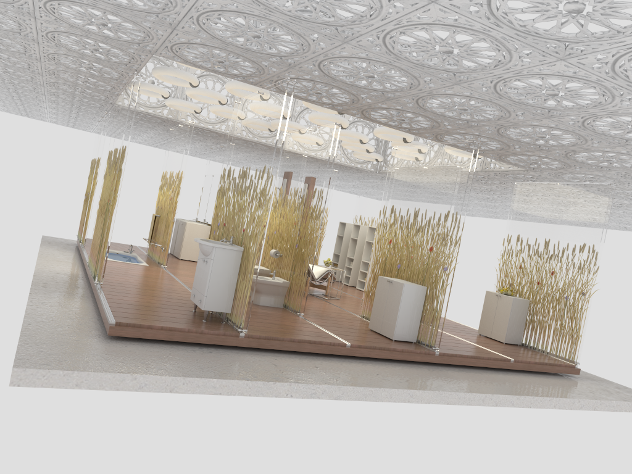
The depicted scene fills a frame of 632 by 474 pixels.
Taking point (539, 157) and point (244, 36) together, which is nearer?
point (244, 36)

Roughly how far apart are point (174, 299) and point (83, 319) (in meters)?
1.33

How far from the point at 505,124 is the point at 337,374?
137 inches

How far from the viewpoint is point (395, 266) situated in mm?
7599

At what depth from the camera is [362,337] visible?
658cm

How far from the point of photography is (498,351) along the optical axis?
7.59m

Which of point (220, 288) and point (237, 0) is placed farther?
point (220, 288)

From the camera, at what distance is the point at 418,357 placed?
6.43 metres

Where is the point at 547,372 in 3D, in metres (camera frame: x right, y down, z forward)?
(3.24, 1.89, 7.65)

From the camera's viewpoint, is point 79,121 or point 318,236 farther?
point 79,121

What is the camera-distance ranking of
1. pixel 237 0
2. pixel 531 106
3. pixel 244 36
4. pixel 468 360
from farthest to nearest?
1. pixel 468 360
2. pixel 531 106
3. pixel 244 36
4. pixel 237 0

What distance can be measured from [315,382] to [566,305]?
4786 millimetres

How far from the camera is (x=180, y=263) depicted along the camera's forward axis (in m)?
10.7

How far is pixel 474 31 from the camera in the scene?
3934 mm

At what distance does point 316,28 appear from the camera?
4482 millimetres

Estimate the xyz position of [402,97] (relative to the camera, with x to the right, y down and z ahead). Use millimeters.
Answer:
(963, -1545, 6077)

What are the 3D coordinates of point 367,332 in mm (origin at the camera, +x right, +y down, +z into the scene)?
(659, 1227, 7000)

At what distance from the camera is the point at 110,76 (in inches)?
315

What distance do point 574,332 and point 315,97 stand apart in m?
4.91

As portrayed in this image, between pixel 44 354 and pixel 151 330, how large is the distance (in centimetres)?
104

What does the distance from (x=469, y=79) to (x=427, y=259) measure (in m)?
2.63

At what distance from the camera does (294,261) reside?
761cm

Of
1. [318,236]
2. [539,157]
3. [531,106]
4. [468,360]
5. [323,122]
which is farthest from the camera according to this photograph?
[323,122]
